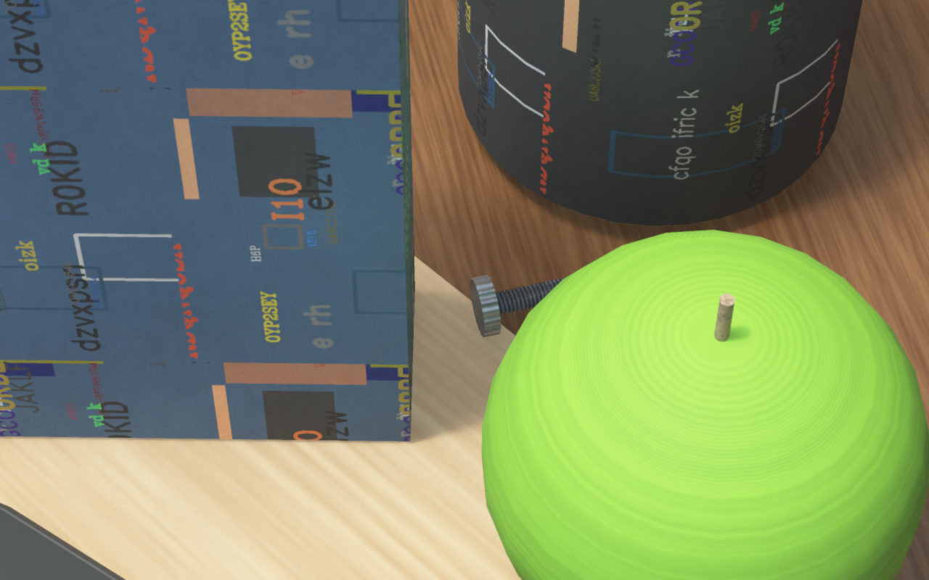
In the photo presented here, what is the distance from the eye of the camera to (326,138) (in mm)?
405

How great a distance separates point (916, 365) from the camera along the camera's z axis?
1.617 feet

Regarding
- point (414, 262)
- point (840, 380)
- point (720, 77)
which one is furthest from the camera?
point (414, 262)

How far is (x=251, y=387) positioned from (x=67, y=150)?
0.075 meters

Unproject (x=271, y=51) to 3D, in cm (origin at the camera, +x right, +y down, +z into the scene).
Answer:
(-3.0, -3.7, 38.8)

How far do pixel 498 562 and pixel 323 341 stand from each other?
5.4 cm

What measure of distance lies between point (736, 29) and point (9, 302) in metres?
0.141

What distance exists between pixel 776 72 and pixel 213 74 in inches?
5.06

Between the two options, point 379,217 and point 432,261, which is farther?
point 432,261

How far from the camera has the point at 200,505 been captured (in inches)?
18.60

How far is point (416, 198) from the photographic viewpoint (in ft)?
1.696

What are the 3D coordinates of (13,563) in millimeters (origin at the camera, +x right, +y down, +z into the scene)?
(-83, 50, 456)

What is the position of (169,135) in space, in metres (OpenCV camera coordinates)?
(-0.048, -0.025, 0.405)

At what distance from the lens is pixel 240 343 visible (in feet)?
1.488

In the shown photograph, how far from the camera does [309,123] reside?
15.83 inches

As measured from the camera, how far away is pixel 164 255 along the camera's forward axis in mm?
432

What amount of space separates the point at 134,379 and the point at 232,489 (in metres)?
0.030

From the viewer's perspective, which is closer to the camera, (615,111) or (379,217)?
(379,217)

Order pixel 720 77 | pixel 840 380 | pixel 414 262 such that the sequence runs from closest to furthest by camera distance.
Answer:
pixel 840 380 → pixel 720 77 → pixel 414 262

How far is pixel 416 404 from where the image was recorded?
486 millimetres

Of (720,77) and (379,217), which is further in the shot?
(720,77)

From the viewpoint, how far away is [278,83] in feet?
1.293

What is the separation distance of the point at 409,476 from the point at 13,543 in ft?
0.248
